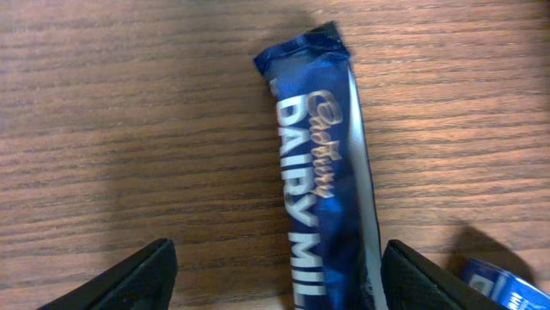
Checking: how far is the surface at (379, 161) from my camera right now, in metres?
0.115 metres
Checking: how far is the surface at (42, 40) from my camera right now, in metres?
0.111 metres
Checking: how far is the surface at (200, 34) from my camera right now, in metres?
0.116 metres
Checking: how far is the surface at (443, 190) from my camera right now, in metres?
0.116 metres
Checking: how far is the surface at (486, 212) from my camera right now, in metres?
0.116 metres
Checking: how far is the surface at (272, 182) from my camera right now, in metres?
0.111 metres
